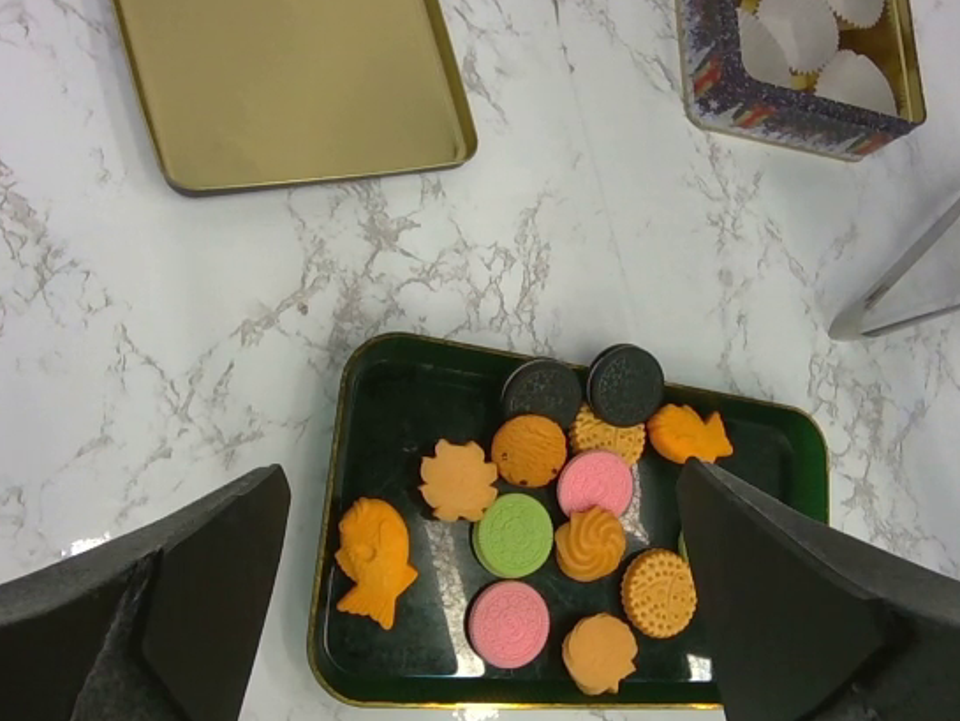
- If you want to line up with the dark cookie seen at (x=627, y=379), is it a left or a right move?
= right
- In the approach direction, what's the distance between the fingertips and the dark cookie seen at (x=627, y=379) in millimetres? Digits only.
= 171
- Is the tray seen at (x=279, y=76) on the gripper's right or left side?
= left
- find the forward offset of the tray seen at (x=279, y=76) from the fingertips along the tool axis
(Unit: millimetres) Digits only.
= 296
